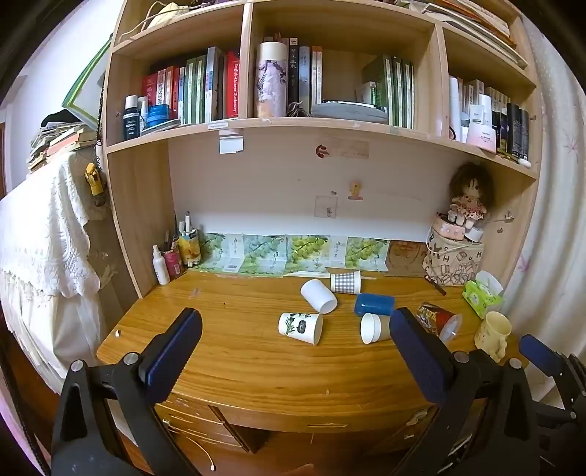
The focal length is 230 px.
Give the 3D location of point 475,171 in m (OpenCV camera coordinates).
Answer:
(0.611, -0.246, 0.542)

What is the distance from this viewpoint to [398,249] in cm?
75.3

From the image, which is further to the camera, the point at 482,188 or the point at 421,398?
the point at 482,188

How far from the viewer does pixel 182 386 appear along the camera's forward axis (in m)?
0.342

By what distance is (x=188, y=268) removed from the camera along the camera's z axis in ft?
2.439

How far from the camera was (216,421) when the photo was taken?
41.2cm

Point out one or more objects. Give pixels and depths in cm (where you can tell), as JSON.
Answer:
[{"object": "red English-Chinese Dictionary", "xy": [232, 84], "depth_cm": 42.6}, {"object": "lace cover", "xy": [40, 234]}]

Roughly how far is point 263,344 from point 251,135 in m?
0.588

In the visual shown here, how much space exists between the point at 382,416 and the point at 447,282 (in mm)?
518

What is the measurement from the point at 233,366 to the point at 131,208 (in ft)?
1.646

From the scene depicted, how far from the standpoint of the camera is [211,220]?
2.503 ft

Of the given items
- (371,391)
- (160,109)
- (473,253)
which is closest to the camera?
(371,391)

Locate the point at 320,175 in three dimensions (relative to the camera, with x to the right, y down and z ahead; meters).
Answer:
(0.083, -0.216, 0.673)

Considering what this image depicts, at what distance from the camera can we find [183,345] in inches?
3.34

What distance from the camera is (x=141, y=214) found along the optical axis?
1.841 feet

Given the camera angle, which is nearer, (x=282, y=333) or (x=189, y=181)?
(x=282, y=333)

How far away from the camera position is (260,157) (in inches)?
26.00

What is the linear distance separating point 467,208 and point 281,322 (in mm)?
662
